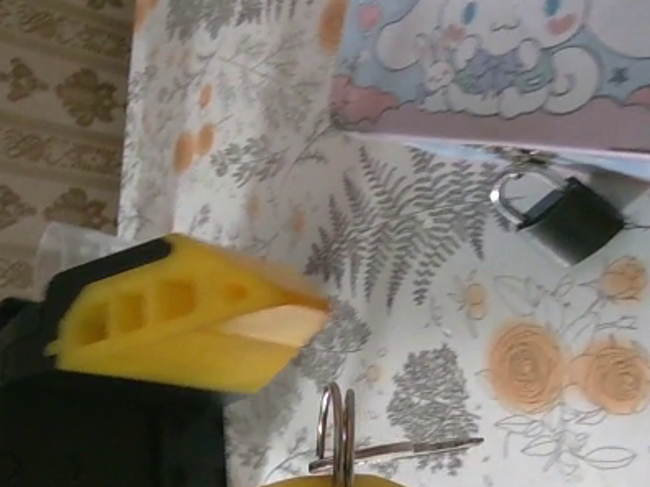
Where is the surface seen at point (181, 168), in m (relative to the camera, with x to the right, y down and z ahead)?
(-0.128, -0.067, 0.575)

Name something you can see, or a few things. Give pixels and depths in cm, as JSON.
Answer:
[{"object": "tin", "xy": [575, 23], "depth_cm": 19.6}, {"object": "padlock", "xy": [567, 220], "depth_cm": 24.5}]

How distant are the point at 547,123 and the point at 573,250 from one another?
74 millimetres

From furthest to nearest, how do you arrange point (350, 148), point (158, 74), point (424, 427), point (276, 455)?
point (158, 74) > point (276, 455) > point (350, 148) > point (424, 427)

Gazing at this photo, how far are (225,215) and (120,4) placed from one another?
1.396 ft

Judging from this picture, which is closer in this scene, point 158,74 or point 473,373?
point 473,373

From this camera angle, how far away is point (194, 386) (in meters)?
0.17

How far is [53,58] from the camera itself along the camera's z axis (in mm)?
731

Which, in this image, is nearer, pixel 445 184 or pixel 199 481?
pixel 199 481

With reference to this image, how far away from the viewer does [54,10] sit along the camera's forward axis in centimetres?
73.6

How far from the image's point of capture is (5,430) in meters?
0.15

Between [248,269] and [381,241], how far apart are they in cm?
23.1

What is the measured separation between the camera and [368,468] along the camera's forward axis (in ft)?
1.14

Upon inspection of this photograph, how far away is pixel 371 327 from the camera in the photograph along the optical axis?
0.36 meters

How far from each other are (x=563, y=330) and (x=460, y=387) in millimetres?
62

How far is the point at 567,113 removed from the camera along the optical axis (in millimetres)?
194

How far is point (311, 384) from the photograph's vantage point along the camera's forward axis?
1.299ft

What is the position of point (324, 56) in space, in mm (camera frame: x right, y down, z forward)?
(0, -122, 423)
